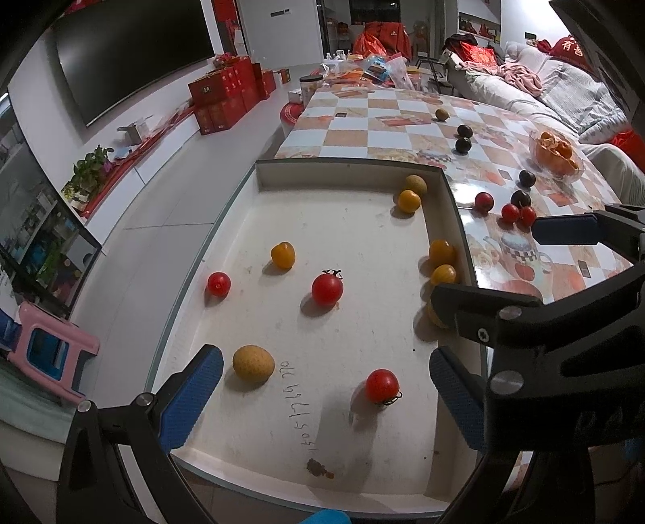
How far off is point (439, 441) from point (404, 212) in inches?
7.91

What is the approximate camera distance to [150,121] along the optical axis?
1358 millimetres

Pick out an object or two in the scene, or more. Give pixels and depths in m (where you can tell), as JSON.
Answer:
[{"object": "tan fruit", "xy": [252, 364], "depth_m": 0.139}, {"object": "red tomato", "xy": [381, 386], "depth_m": 0.127}, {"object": "sofa", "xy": [564, 81]}, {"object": "shallow white tray", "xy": [346, 169], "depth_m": 0.248}]

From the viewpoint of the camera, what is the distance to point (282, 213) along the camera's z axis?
24.5 centimetres

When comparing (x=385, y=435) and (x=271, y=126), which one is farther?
(x=271, y=126)

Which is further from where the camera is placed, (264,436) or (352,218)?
(352,218)

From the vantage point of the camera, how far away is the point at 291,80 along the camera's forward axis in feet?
8.723

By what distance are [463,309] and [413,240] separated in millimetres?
139

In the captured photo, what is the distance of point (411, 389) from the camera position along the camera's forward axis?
0.141 m

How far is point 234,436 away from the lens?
0.132 metres

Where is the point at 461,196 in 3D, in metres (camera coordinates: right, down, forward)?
(0.157, -0.092, 0.246)

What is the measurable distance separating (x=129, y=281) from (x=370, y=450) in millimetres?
1303

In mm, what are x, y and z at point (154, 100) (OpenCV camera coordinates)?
(-1440, -1478, 1329)

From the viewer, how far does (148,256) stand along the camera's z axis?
40.41 inches

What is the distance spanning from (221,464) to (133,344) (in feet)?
3.270

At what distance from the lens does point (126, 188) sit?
1.179 m

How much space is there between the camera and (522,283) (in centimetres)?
17.9

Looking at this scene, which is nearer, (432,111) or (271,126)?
(432,111)
